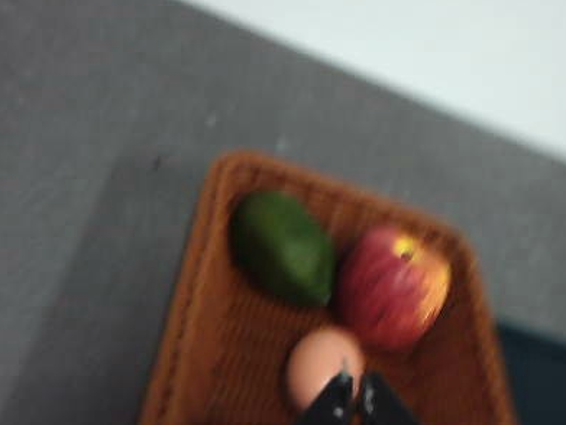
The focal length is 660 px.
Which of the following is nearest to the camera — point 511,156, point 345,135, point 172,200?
point 172,200

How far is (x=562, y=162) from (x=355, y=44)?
30.1 centimetres

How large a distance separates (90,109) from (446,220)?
0.32 meters

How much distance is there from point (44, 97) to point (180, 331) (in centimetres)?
26.9

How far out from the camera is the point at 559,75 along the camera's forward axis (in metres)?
0.73

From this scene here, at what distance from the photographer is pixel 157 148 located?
521 millimetres

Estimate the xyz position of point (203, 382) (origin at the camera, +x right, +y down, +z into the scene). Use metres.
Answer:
(-0.041, 0.090, 0.351)

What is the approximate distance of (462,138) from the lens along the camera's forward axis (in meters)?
0.74

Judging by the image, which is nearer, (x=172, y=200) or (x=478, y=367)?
(x=478, y=367)

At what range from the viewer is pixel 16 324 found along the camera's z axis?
1.218 ft

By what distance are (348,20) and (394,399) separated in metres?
0.65

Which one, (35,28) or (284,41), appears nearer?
(35,28)

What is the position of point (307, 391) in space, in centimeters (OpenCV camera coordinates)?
(1.3, 9.6, 35.2)

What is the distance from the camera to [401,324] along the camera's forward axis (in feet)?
1.29

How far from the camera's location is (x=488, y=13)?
2.281 ft

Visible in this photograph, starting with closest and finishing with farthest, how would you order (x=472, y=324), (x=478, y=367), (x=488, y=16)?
1. (x=478, y=367)
2. (x=472, y=324)
3. (x=488, y=16)

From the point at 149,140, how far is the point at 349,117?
227 mm

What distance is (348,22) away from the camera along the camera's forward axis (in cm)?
71.8

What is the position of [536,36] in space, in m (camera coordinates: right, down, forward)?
(0.278, -0.194, 0.705)

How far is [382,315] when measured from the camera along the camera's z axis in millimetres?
391

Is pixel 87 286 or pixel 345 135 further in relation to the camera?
pixel 345 135

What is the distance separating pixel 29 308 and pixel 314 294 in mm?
159

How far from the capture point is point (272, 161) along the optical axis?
45.3 cm
